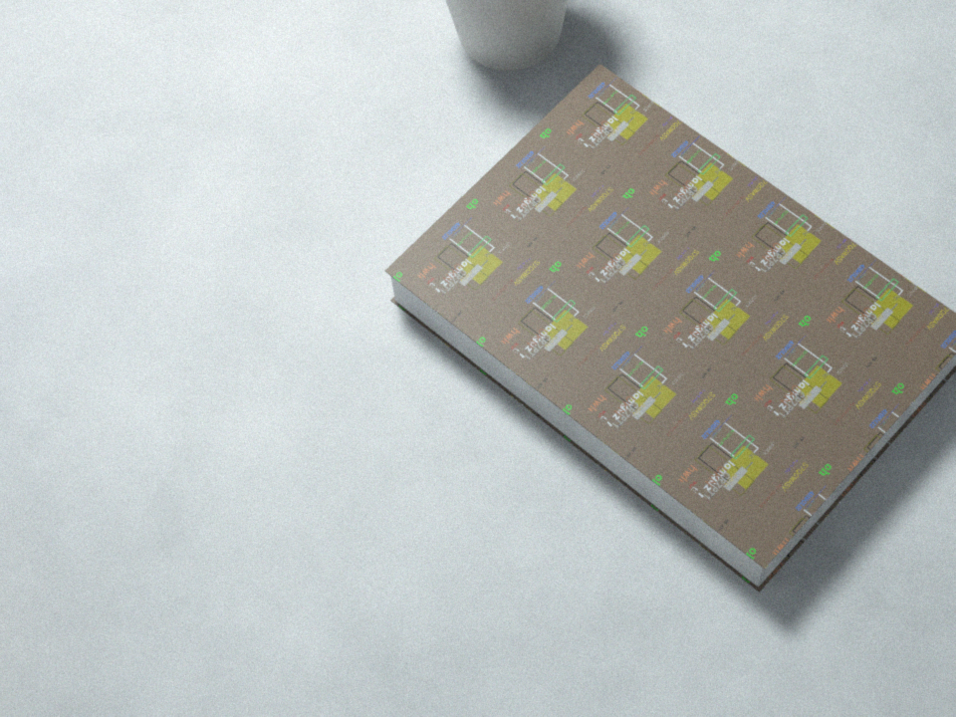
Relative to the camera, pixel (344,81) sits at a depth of 1098 millimeters.
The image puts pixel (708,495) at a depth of 939 millimeters.
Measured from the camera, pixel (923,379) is 961 millimeters away.
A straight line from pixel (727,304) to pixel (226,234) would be 269 millimeters long.
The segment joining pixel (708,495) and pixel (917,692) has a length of 132 millimeters.
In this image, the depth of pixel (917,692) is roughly 923 millimeters.
